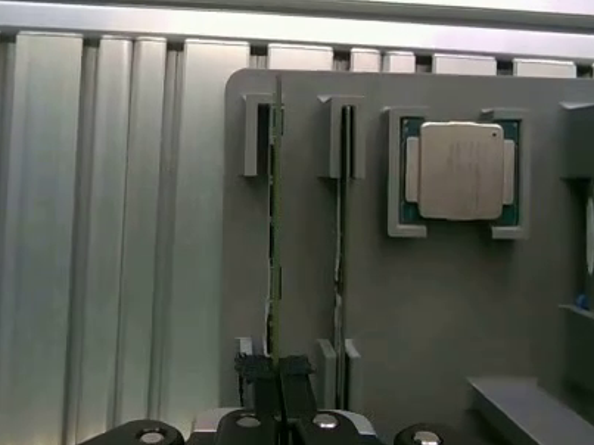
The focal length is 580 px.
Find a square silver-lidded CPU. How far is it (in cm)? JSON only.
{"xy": [460, 161], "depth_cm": 25.7}
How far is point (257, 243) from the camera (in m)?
0.27
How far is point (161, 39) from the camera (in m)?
0.28
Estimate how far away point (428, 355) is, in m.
0.27
